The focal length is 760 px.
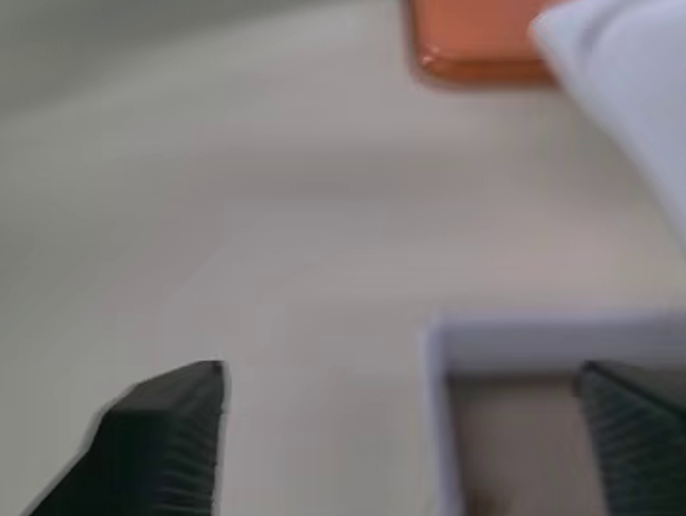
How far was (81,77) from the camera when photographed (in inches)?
9.32

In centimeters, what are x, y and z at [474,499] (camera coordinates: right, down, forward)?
(2.4, 4.4, 13.5)

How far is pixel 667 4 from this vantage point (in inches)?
5.72

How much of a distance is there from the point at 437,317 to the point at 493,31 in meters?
0.105

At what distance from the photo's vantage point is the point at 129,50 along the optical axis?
0.244m

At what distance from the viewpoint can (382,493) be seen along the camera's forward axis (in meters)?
0.134

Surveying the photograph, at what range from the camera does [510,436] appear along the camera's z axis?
0.468ft

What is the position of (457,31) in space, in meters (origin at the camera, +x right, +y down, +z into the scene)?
(0.033, -0.065, 0.227)

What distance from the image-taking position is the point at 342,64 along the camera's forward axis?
9.08 inches

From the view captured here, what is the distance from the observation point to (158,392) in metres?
0.085

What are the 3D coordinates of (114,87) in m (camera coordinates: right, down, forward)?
(-0.069, -0.051, 0.232)

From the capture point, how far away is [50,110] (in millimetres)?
227

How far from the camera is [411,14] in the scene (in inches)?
9.50
